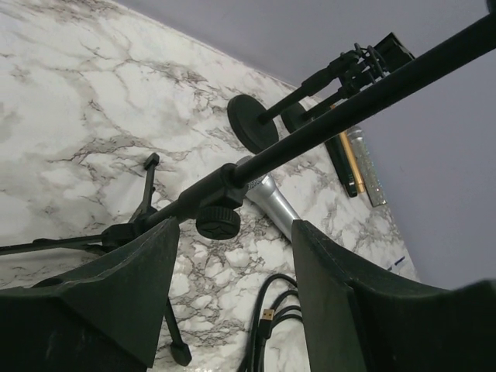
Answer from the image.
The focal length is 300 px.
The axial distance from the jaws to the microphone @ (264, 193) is 0.17 m.
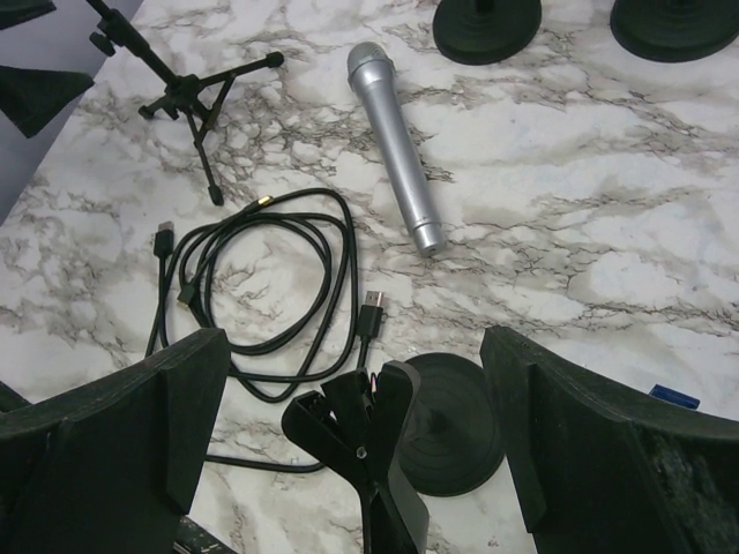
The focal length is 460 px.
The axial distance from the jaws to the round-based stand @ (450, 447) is 0.04 m.
